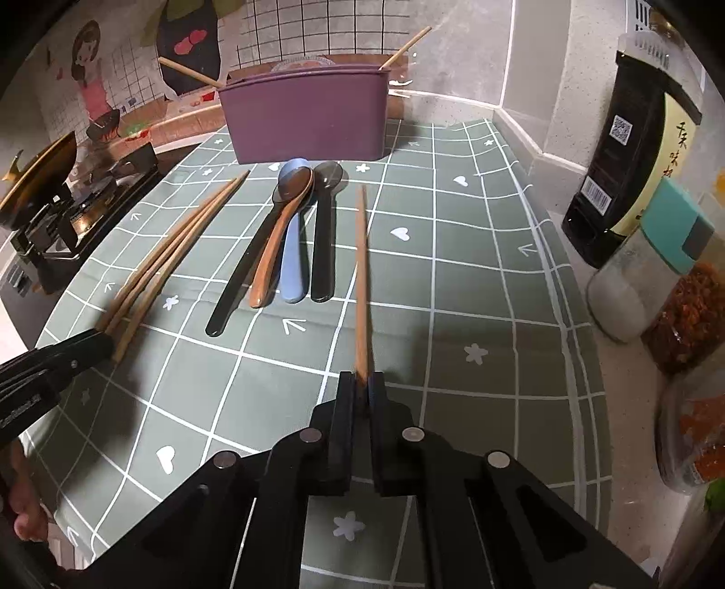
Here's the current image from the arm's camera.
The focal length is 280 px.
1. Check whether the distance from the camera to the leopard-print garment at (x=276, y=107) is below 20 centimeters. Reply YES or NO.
I don't see a leopard-print garment.
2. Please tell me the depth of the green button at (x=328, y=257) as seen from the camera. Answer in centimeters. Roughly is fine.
I don't see the green button anywhere in the frame.
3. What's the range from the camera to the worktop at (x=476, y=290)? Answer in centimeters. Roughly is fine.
17 centimeters.
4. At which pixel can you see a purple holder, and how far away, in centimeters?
(x=308, y=118), 24 centimeters
